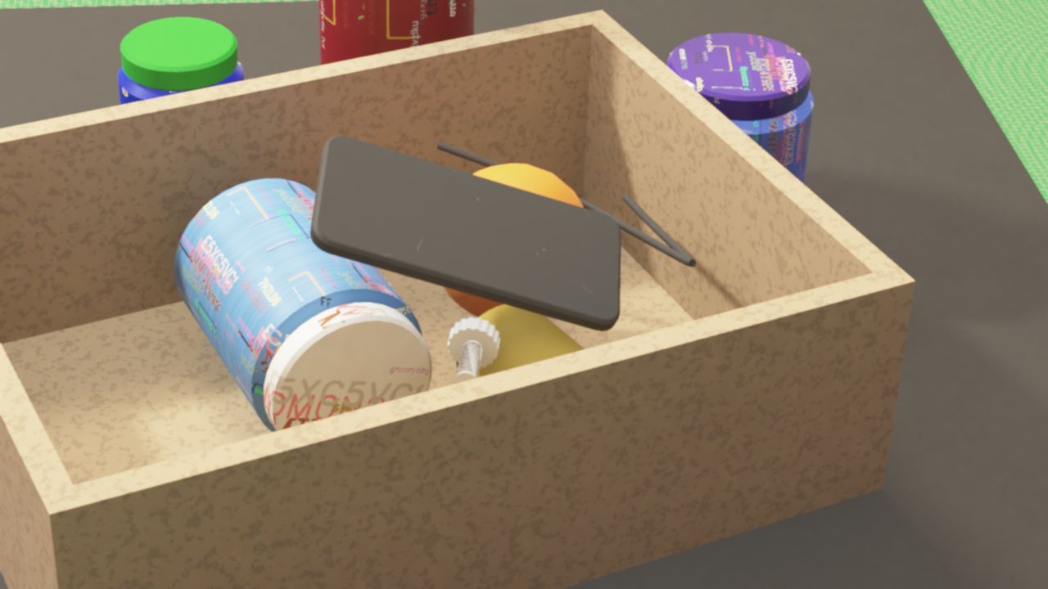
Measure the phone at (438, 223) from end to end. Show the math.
True span ≈ 15.1 cm
Endpoints: (316, 189), (620, 276)
Span in pixels = √((620 − 316)² + (276 − 189)²) = 316 px
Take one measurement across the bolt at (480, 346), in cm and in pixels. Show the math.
True span ≈ 2.5 cm
Endpoints: (450, 353), (499, 342)
Span in pixels = √((499 − 450)² + (353 − 342)²) = 50 px
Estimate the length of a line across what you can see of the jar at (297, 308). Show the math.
True span ≈ 8.3 cm
Endpoints: (221, 358), (366, 264)
Span in pixels = √((366 − 221)² + (358 − 264)²) = 173 px
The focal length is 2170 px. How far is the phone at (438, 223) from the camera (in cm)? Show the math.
Distance from the camera = focal length × true span ÷ span in pixels = 2170 × 15.1 ÷ 316 = 103.7 cm
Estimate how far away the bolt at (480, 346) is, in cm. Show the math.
Distance from the camera = focal length × true span ÷ span in pixels = 2170 × 2.5 ÷ 50 = 108.5 cm
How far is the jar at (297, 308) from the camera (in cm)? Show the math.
Distance from the camera = focal length × true span ÷ span in pixels = 2170 × 8.3 ÷ 173 = 104.1 cm
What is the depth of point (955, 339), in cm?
115.5
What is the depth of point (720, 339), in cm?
94.2
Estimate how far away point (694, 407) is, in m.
0.957
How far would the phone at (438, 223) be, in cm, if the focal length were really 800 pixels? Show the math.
Distance from the camera = focal length × true span ÷ span in pixels = 800 × 15.1 ÷ 316 = 38.2 cm
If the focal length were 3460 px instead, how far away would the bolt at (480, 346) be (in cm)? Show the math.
Distance from the camera = focal length × true span ÷ span in pixels = 3460 × 2.5 ÷ 50 = 173.0 cm
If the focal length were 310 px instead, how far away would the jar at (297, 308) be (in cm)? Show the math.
Distance from the camera = focal length × true span ÷ span in pixels = 310 × 8.3 ÷ 173 = 14.9 cm
